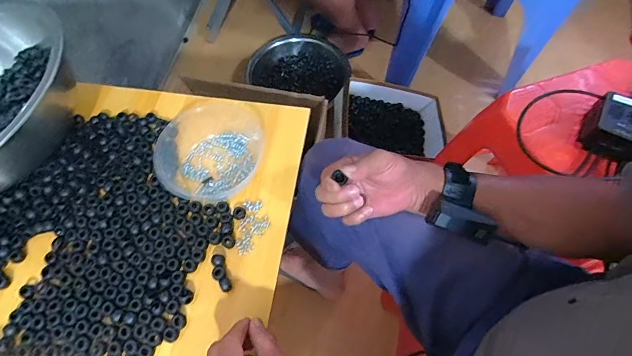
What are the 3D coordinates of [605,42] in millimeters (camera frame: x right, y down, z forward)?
(943, -445, 1226)

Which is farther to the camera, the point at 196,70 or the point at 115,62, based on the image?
the point at 196,70

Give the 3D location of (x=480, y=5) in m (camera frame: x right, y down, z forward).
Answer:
(0.561, -0.598, 1.253)

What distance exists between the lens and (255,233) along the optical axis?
1.481ft

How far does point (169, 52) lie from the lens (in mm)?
1126

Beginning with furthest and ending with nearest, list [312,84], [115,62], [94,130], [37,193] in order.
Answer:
1. [312,84]
2. [115,62]
3. [94,130]
4. [37,193]

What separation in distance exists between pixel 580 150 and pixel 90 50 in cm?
102.1

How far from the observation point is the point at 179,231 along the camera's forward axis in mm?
444

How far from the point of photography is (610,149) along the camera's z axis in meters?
0.515

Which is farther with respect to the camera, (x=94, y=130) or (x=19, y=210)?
(x=94, y=130)

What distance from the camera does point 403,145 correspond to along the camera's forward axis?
39.64 inches

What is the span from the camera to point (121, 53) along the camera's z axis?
3.049ft

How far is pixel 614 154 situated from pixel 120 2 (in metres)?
1.082

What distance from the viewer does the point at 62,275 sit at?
416 millimetres

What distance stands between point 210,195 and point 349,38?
0.871m

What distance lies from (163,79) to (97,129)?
0.679m

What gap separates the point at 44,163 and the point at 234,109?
27.2 cm

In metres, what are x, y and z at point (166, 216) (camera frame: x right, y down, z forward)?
(-0.198, 0.051, 0.452)

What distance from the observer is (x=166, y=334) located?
39.2cm

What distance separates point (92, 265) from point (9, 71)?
34.8cm

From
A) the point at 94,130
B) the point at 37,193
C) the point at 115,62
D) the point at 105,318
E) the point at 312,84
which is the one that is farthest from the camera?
the point at 312,84

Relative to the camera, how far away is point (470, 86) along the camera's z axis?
45.76 inches
